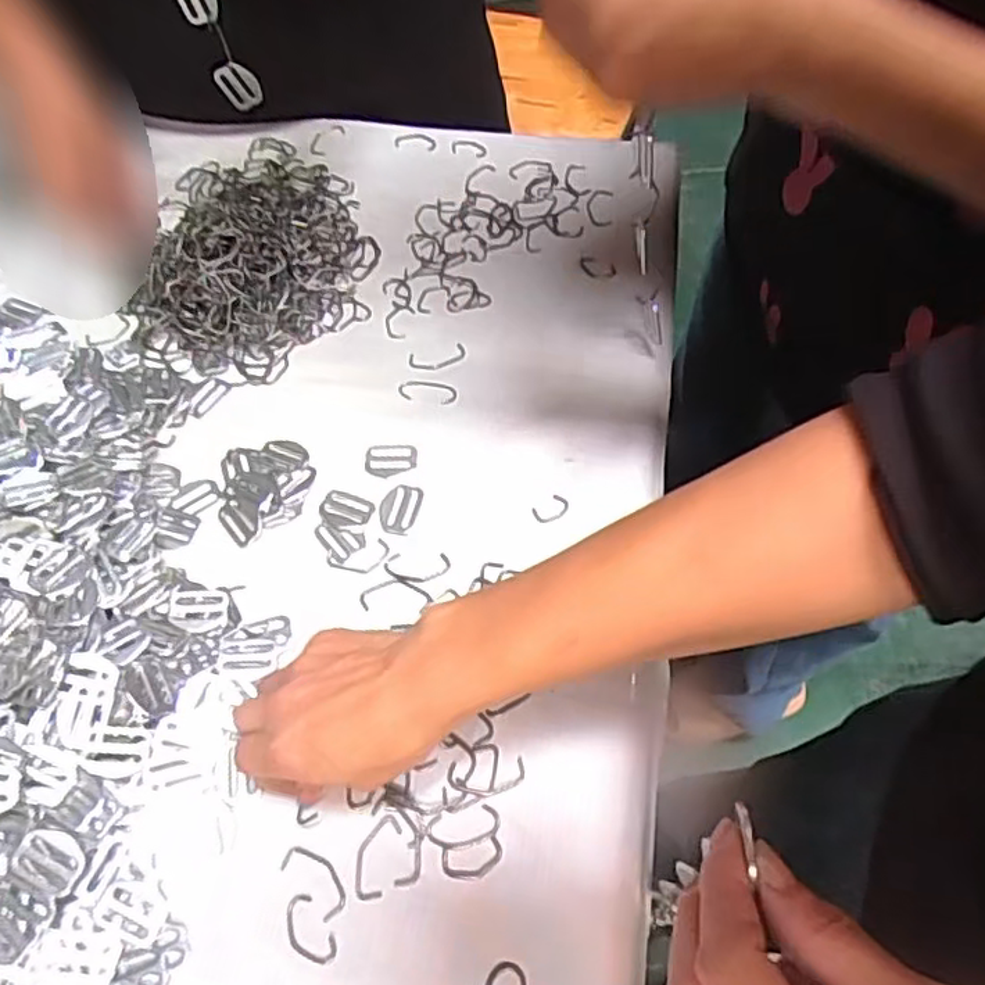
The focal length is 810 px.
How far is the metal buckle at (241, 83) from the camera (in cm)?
57.7
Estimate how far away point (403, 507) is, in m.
0.49
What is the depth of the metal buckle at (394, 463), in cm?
51.6
